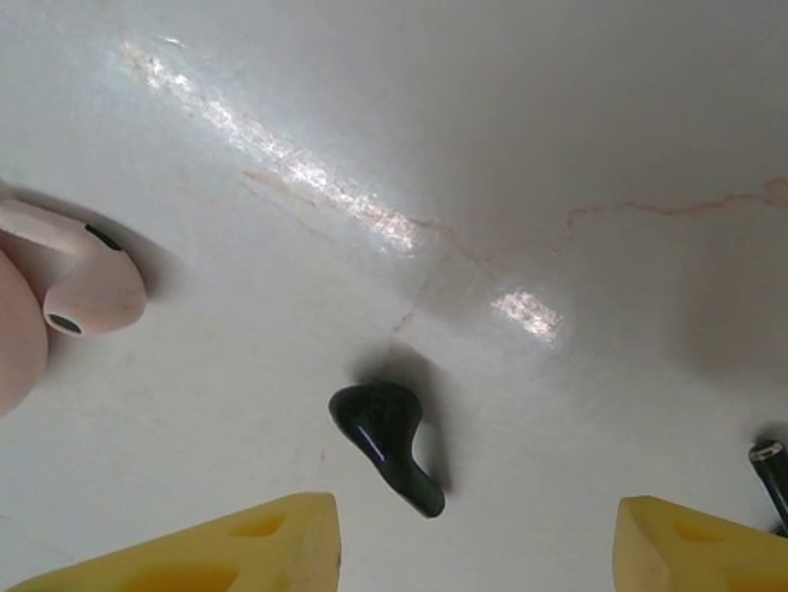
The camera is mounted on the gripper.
[request] If the arm picks up the pink earbud near [97, 299] and sets it down on the black earbud near [376, 416], is its sideways motion in the image rightward?
(A) no
(B) yes
[reply] (B) yes
[request] A curtain drawn across the picture starting from the right side would cover which first, the black earbud near [376, 416] or the pink earbud near [97, 299]?
(A) the pink earbud
(B) the black earbud
[reply] (B) the black earbud
[request] To drag a selection box from the center of the black earbud near [376, 416] to the center of the pink earbud near [97, 299] in top-origin pixel coordinates, would the y displacement be positive or negative?
(A) negative
(B) positive
[reply] (A) negative
